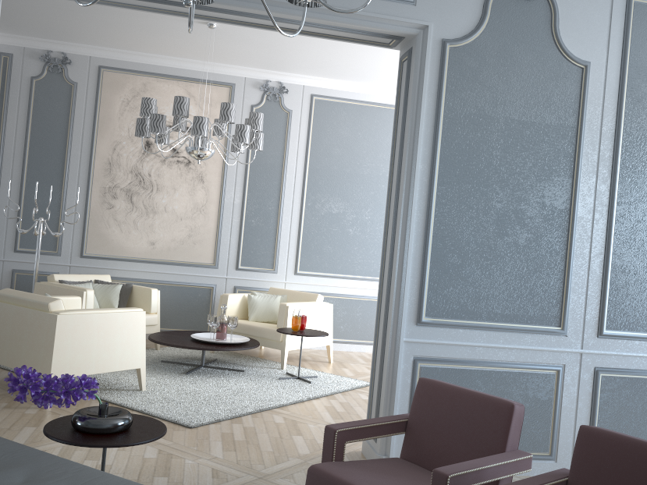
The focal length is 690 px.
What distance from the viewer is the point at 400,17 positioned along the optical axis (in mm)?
3405

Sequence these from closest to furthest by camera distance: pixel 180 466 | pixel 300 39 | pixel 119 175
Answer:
1. pixel 180 466
2. pixel 300 39
3. pixel 119 175

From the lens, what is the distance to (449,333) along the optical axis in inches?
137

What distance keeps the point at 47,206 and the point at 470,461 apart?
5.48 metres

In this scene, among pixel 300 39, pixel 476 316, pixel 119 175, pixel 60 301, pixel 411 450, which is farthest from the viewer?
pixel 119 175

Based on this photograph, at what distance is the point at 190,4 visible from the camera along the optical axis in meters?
1.58

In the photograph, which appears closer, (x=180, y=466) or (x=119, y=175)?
(x=180, y=466)

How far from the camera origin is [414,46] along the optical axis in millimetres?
3469

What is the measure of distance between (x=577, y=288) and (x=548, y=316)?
0.22m

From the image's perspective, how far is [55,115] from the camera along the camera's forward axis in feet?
21.6

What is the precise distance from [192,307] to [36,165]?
1.98 meters

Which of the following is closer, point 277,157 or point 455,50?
point 455,50

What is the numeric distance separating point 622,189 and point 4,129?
17.9 feet

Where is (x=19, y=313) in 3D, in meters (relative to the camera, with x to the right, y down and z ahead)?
(-1.87, 0.44, 4.33)

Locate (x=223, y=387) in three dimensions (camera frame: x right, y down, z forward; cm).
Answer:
(-71, 103, 495)

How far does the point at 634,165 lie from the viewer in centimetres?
364

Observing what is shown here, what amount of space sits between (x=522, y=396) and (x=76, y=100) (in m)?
5.04

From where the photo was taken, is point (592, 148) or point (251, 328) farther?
point (251, 328)

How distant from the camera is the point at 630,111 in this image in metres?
3.63

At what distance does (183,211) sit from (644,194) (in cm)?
442

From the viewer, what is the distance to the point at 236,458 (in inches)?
136

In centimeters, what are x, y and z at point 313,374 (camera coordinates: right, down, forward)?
(-8, 109, 570)

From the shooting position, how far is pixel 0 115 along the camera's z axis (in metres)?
6.51
